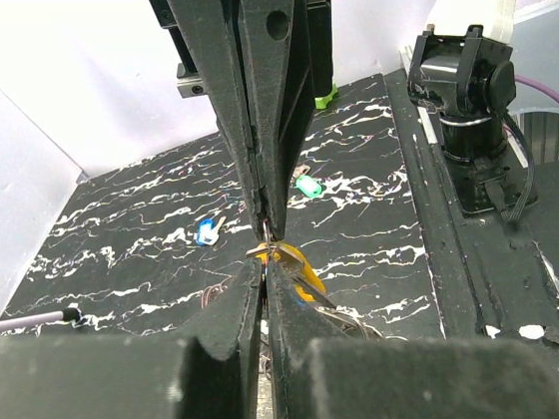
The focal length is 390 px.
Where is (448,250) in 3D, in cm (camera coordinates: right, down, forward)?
(17.4, 4.3, 40.4)

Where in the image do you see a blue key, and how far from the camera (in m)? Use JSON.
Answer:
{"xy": [207, 229], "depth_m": 0.575}

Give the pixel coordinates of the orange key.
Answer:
(294, 270)

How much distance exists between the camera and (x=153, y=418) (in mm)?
33

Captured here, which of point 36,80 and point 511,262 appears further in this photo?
point 36,80

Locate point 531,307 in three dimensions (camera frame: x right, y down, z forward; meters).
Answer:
(0.214, 0.084, 0.331)

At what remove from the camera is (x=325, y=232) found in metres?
0.48

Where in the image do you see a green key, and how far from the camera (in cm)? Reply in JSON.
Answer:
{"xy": [306, 186], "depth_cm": 54.8}

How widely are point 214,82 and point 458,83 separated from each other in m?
0.30

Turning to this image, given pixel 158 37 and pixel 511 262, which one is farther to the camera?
pixel 158 37

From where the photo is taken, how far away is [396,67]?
0.69 meters

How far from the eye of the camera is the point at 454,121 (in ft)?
1.35

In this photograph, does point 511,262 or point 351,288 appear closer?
point 511,262

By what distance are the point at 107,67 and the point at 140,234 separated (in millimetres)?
324

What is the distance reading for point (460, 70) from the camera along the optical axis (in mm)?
361

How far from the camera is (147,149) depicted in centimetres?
84.5

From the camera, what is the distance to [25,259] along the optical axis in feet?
2.42

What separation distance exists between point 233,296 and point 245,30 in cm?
9.4

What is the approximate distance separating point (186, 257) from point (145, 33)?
1.296 ft

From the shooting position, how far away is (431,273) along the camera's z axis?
0.39 m
